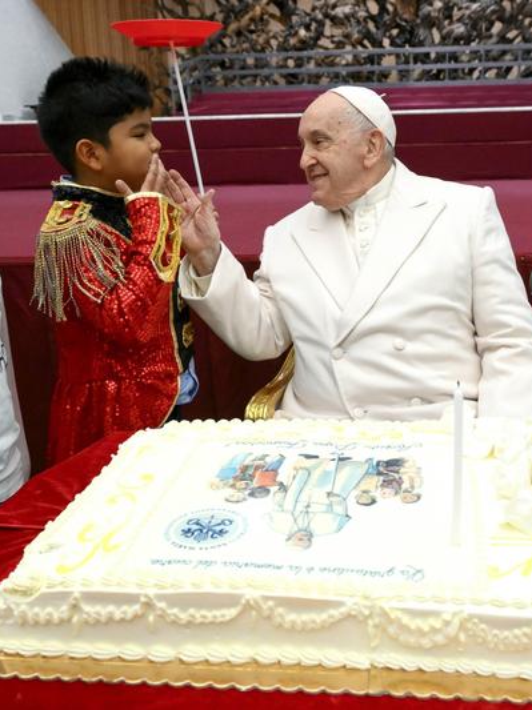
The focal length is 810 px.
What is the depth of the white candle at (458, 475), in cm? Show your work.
Endpoints: (458, 383), (456, 546)
Real size: about 20.6 cm
Size in the image = sqrt((458 - 456)^2 + (546 - 383)^2) = 163 px
Distance = focal length * real size / size in the image = 810 * 20.6 / 163 = 102.4 cm
